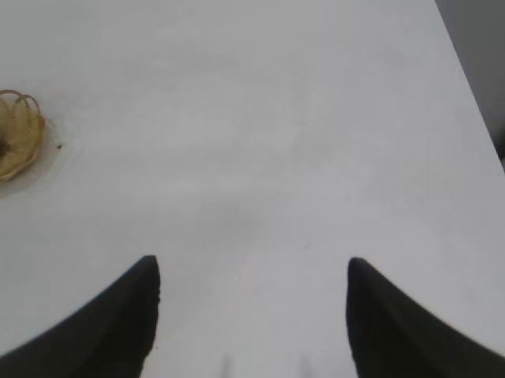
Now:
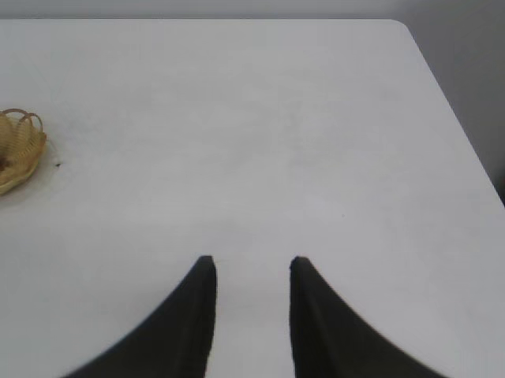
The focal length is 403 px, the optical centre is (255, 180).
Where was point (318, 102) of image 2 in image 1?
[325, 72]
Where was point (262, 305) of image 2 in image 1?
[265, 295]
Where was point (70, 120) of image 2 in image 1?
[67, 96]
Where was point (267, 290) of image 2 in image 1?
[270, 281]
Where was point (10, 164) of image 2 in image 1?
[11, 148]
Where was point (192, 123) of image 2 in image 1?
[193, 98]
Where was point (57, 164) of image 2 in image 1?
[59, 146]
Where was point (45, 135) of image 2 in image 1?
[43, 117]
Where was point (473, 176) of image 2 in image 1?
[480, 157]
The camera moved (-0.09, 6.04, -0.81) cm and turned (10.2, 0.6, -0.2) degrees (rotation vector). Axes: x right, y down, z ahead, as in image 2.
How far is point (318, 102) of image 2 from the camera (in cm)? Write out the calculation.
Match in image 1: (325, 72)
Lens distortion: small
Without the rotation = (325, 72) rotated by (-10.2, -0.6, 0.2) degrees = (319, 146)
Disparity in y = 146 - 102 = 44 px
Pixels from centre = 146 - 180 = -34 px
Depth = (focal length × move down - pixels from centre × move ahead) / disparity = (403 × 6.04 - (-34) × (-0.81)) / 44 = (2434.12 - 27.54) / 44 = 2406.58 / 44 = 54.7 cm
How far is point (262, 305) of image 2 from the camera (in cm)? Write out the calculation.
Match in image 1: (265, 295)
Lens distortion: small
Without the rotation = (265, 295) rotated by (-10.2, -0.6, 0.2) degrees = (261, 378)
Disparity in y = 378 - 305 = 73 px
Pixels from centre = 378 - 180 = 198 px
Depth = (focal length × move down - pixels from centre × move ahead) / disparity = (403 × 6.04 - 198 × (-0.81)) / 73 = (2434.12 - (-160.38)) / 73 = 2594.5 / 73 = 35.5 cm
